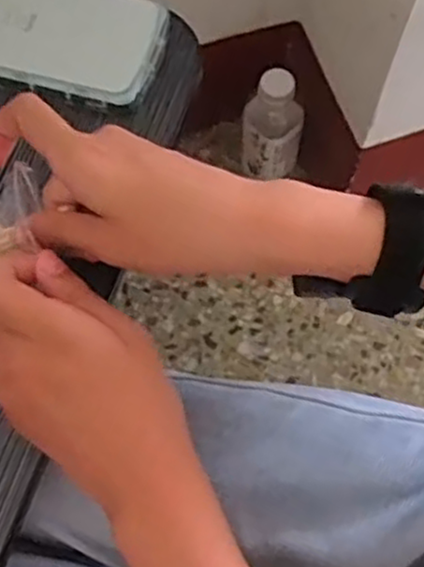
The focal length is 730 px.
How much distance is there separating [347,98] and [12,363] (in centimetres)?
59.3

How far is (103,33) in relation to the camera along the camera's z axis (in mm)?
427

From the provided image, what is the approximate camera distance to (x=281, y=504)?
1.196 ft

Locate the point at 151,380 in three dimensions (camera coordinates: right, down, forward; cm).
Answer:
(-2.6, 4.3, 31.1)

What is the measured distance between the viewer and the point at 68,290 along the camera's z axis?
1.068 ft

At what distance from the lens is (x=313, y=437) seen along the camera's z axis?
0.386 meters

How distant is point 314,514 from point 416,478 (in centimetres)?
5.8

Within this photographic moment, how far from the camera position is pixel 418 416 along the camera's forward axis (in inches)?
16.63

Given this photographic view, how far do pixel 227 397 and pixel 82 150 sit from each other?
0.160m

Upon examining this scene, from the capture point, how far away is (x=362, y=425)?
1.318 feet

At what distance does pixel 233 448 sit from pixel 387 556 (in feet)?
0.312

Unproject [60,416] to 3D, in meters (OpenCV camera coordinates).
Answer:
(-0.064, 0.057, 0.306)

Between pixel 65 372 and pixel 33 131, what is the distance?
11.0 centimetres

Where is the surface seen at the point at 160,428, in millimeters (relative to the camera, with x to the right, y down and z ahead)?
(-22, 62, 305)

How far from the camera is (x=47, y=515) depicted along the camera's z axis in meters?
0.374

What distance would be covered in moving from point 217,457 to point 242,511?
30mm

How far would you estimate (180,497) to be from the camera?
0.971ft

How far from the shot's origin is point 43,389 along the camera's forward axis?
1.002ft
